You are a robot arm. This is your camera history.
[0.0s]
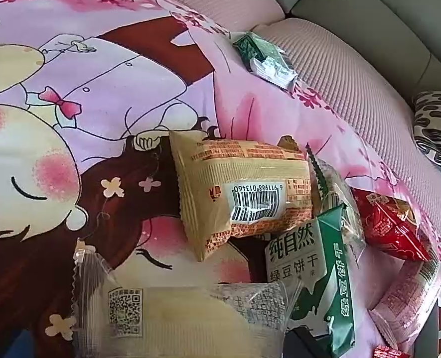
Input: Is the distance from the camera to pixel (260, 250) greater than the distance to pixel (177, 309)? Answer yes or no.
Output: Yes
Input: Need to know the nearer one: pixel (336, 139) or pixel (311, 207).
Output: Pixel (311, 207)
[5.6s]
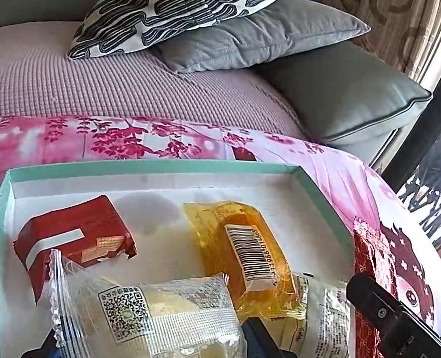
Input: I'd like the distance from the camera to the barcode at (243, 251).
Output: 18.5 centimeters
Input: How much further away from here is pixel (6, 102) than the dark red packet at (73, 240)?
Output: 14.7 centimeters
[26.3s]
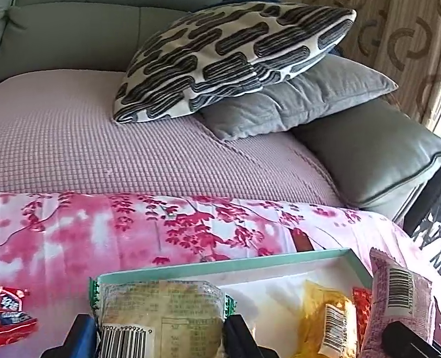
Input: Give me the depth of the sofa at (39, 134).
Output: 38.9 centimeters
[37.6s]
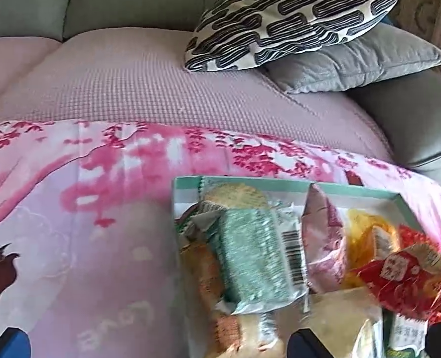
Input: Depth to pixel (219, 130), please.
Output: 40.0 centimeters
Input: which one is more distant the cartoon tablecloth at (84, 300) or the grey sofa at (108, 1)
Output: The grey sofa
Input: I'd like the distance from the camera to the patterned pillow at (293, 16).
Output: 45.4 centimeters
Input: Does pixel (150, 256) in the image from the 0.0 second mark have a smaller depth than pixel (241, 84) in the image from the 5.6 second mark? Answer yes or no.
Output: Yes
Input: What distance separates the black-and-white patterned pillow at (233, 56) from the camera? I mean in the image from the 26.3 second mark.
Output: 44.8 centimeters
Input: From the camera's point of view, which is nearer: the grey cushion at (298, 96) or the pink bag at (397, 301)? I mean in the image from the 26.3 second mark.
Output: The pink bag
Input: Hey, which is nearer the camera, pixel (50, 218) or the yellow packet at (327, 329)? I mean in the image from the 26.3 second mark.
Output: The yellow packet at (327, 329)
